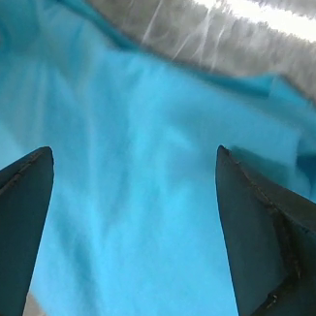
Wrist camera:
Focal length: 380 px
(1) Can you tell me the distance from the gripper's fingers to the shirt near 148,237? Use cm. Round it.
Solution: 8cm.
